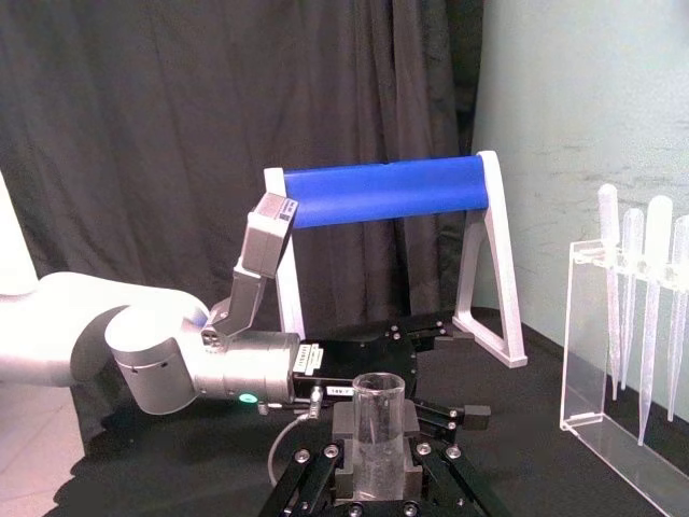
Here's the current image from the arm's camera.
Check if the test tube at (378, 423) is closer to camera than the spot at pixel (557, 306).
yes
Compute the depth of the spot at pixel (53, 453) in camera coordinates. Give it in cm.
140.1 centimetres
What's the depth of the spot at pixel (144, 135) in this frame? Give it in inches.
44.8 inches
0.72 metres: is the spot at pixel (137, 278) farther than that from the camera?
yes
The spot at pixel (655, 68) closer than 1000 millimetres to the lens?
yes
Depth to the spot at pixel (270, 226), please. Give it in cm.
25.3 centimetres
